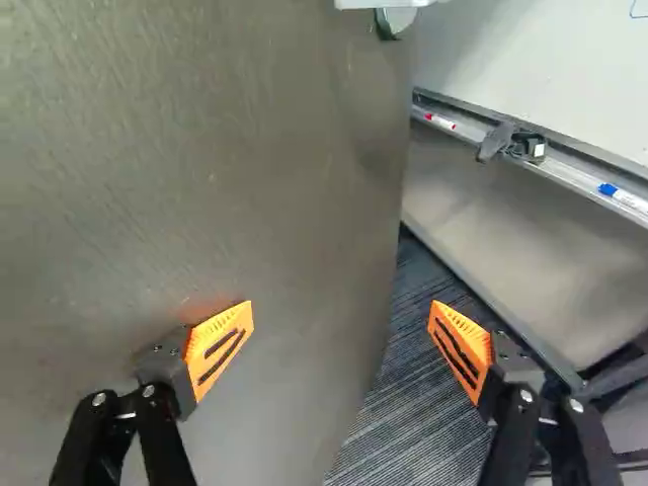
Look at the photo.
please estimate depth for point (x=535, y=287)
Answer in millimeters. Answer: 855 millimeters
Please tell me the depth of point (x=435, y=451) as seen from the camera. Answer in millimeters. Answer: 754 millimeters
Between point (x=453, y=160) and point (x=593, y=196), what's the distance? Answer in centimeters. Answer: 62.3 centimeters
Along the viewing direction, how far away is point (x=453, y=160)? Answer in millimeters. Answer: 1021 millimeters
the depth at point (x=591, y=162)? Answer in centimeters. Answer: 49.0 centimeters
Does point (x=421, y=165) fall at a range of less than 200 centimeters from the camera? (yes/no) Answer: yes
